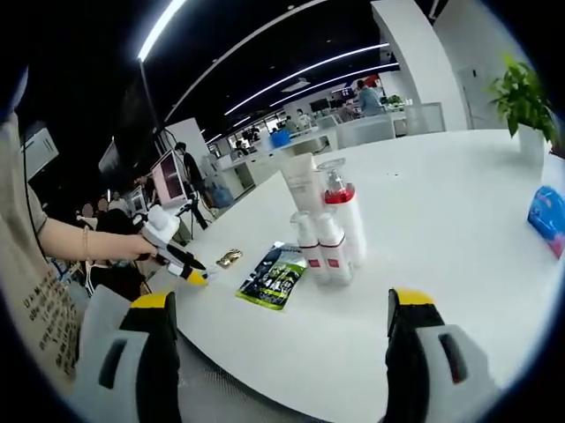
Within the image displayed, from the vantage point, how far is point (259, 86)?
159.08 inches

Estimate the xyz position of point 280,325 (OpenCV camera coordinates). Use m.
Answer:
(-0.001, 0.162, 0.226)

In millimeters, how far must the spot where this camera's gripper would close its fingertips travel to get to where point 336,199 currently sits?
135

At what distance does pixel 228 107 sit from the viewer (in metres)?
4.474

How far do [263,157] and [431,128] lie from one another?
2.417 m

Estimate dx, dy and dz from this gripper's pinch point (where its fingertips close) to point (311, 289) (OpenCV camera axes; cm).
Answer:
(3.5, 6.7, 13.9)

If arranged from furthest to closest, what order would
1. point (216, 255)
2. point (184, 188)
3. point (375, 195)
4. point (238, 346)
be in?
point (184, 188)
point (216, 255)
point (375, 195)
point (238, 346)

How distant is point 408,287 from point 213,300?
34.1 cm

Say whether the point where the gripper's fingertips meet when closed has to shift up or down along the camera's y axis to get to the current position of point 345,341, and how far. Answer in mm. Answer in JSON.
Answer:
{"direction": "down", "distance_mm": 97}

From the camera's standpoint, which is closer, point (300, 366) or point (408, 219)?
point (300, 366)

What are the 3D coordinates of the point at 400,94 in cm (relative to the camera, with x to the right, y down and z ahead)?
(325.8, -318.3, 354.4)

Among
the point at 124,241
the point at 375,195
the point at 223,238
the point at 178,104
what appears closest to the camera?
the point at 124,241

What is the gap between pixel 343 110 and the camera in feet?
11.959

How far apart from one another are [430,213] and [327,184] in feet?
0.794

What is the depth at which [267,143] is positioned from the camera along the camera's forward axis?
9.824 feet

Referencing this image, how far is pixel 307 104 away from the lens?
4.868 metres

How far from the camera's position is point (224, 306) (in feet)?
0.981

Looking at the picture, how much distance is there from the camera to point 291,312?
0.240 meters

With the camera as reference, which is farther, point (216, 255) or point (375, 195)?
point (216, 255)

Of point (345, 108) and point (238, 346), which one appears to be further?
point (345, 108)

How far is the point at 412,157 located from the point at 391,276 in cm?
55.1

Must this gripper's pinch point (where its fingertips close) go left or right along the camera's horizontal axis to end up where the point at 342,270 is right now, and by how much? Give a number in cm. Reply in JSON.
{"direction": "right", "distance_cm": 7.1}

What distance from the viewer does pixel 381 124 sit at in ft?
3.061

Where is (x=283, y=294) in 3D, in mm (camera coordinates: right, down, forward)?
(4, 135, 276)

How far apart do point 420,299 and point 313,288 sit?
211mm

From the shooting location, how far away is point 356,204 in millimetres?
230

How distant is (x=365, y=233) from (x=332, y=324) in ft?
0.633
